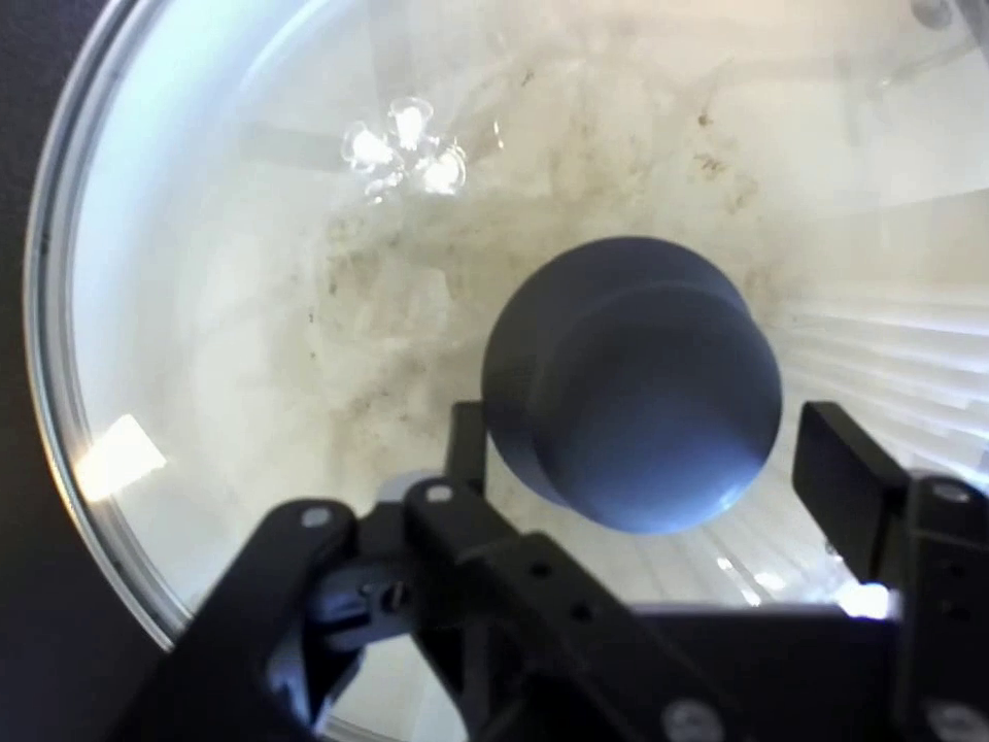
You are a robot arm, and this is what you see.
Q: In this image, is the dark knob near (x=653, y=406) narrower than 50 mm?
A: No.
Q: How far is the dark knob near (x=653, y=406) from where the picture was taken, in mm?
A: 150
